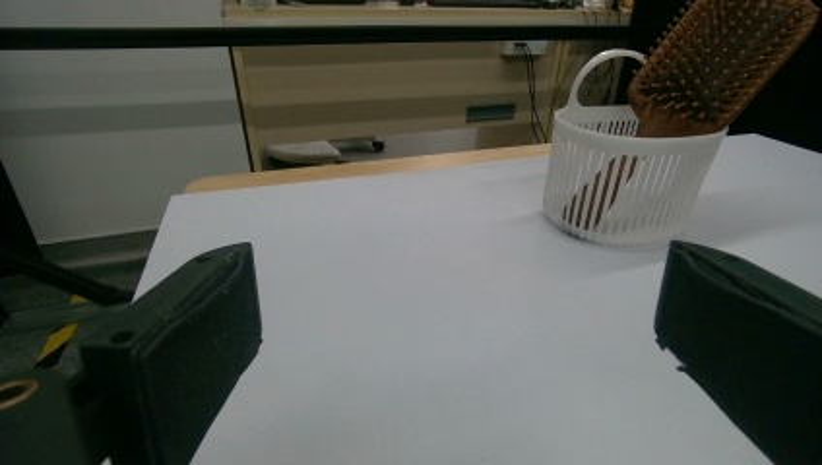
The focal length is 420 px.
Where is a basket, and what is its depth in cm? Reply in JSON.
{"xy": [623, 183], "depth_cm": 31.8}
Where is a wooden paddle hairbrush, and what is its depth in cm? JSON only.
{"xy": [718, 57], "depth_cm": 31.1}
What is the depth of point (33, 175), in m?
1.199
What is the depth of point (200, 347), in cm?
6.8
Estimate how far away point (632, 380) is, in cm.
22.7
